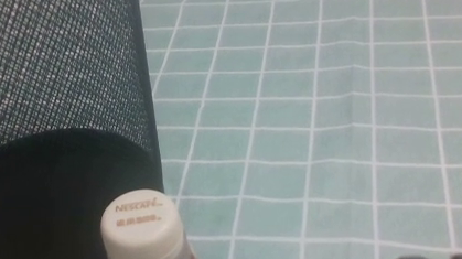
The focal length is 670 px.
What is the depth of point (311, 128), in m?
0.601
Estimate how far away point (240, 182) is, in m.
0.566
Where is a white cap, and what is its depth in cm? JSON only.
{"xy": [141, 222], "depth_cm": 31.0}
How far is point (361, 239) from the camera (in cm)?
50.0
